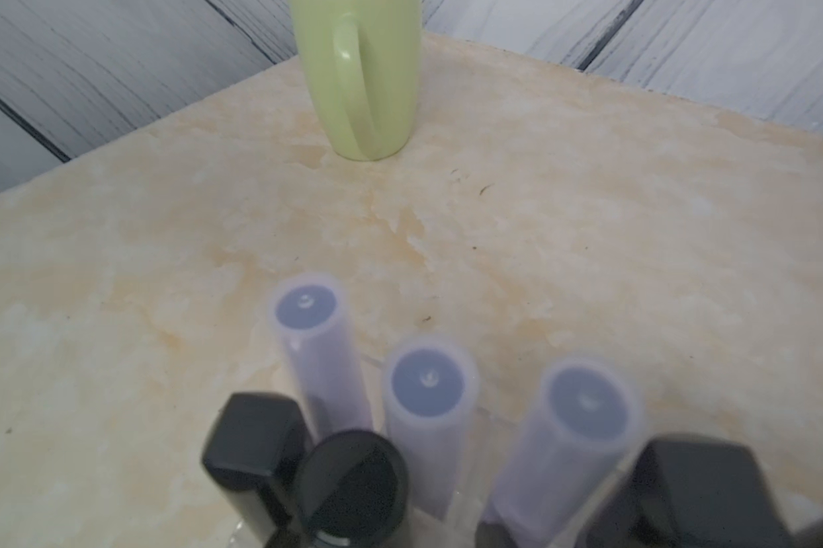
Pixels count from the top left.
1. Along the approach direction, how far must the gripper still advance to reach the green mug?
1) 200 mm
2) 375 mm
1)
2. my fingertips and the round-capped black lipstick, less than 42 mm apart?
1) Yes
2) No
1)
3. How far across, left or right, is the green mug from the jaws? (in mm)
19 mm left
